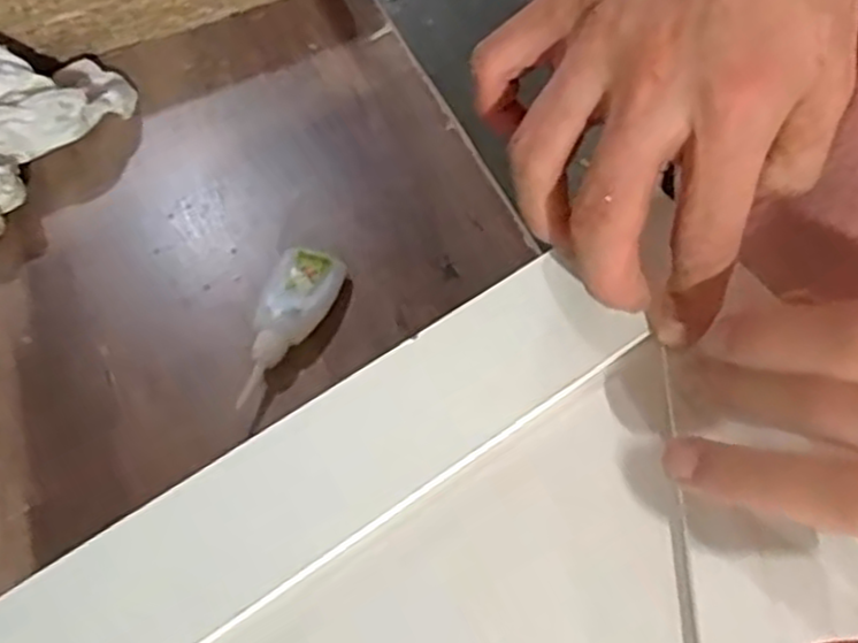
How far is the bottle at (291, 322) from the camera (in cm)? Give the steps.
Opposite edges: (323, 251), (235, 409)
Actual size ≈ 10.0 cm
Size in pixels = √((323 - 235)² + (409 - 251)²) = 181 px
Focal length ≈ 820 px
Depth = focal length · actual size / size in pixels = 820 · 10.0 / 181 = 45.3 cm
